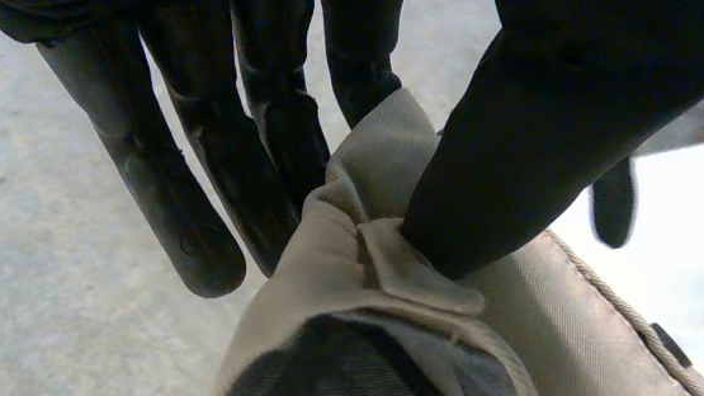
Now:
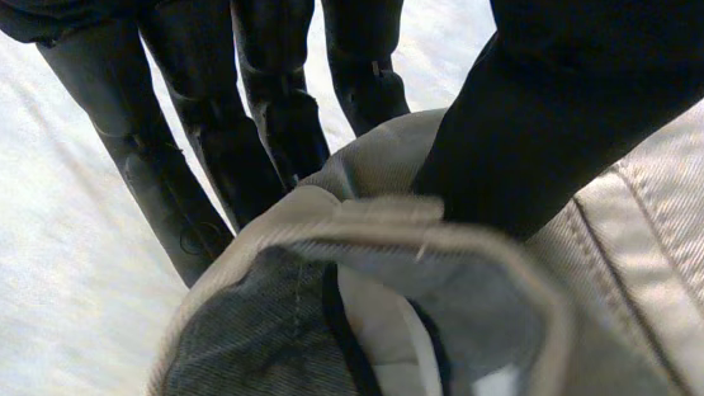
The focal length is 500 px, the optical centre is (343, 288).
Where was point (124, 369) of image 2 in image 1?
[61, 201]
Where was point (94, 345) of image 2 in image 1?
[28, 177]
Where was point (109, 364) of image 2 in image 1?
[46, 196]
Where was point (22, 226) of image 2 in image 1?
out of view
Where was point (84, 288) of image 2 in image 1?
[7, 117]
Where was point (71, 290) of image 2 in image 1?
out of view
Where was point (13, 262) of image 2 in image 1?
out of view
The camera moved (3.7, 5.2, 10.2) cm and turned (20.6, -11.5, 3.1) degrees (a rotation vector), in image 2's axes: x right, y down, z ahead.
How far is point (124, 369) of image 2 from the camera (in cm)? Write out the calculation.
Same point in image 1: (61, 201)
Lens distortion: small
Without the rotation = (61, 201) rotated by (-20.6, 11.5, -3.1) degrees = (181, 395)
Parallax in x = 181 − 124 = 57 px
Pixels from centre = 181 − 343 = -162 px
Depth = (focal length × move right − pixels from centre × move ahead) ÷ parallax = (500 × 3.7 − (-162) × 10.2) ÷ 57 = (1850 − (-1652.4)) ÷ 57 = 3502.4 ÷ 57 = 61.4 cm
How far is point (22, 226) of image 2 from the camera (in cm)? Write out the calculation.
Same point in image 1: out of view, so can't triangulate
Depth ≈ 64.4 cm
